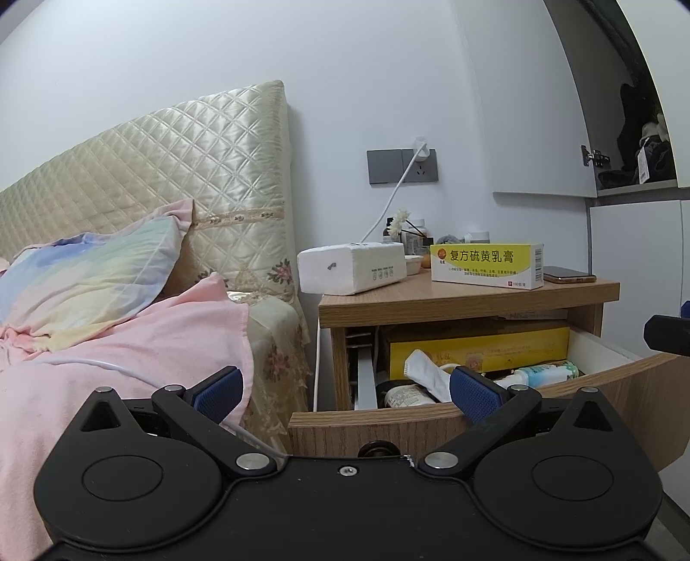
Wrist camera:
the white tissue pack at (343, 269) grip opening = 5.6 cm
distance from the quilted headboard at (219, 150) to the phone at (559, 275) = 66.9 cm
